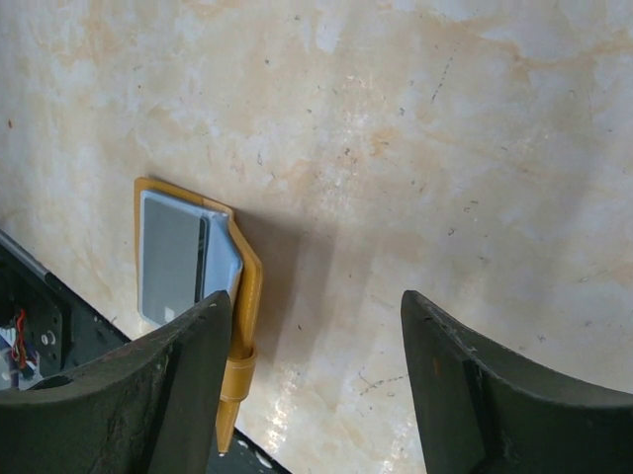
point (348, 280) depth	21.4 cm
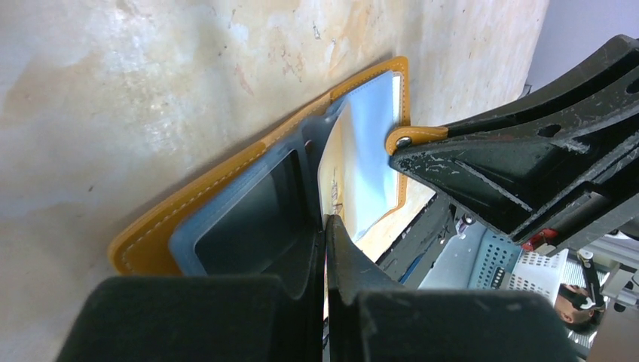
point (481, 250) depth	76.9 cm
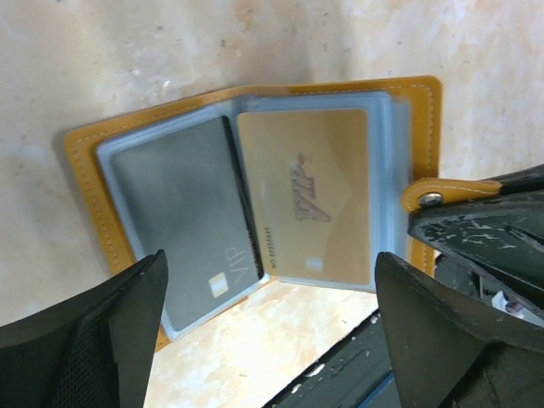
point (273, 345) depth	23.3 cm
